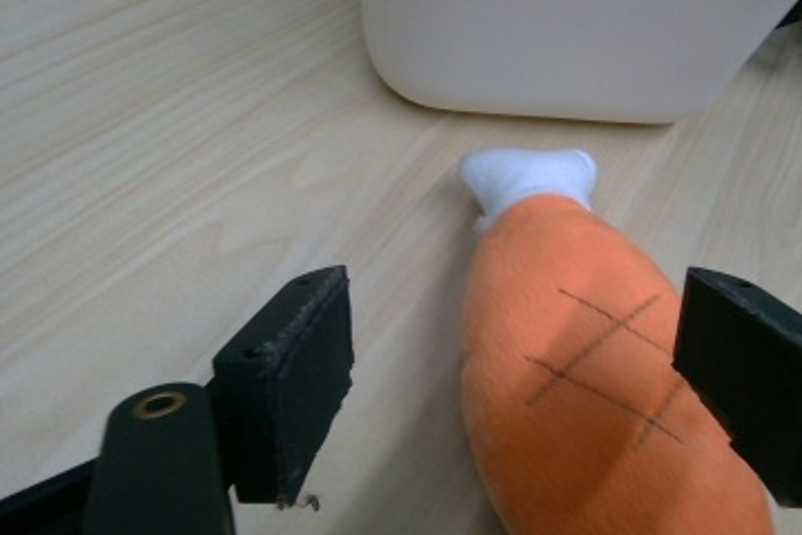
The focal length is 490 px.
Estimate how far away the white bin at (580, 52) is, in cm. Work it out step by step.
Real size ≈ 15.5 cm
Edge pixels: (373, 62), (742, 62)
Size in the image = 742 − 373 = 369 px
Depth = focal length × real size ÷ size in the image = 490 × 15.5 ÷ 369 = 20.6 cm
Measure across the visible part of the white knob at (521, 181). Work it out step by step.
Real size ≈ 4.8 cm
Edge pixels: (471, 192), (596, 166)
Size in the image = √((596 − 471)² + (192 − 166)²) = 128 px
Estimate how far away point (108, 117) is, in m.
0.182
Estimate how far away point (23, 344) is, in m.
0.139
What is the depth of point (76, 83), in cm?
18.7
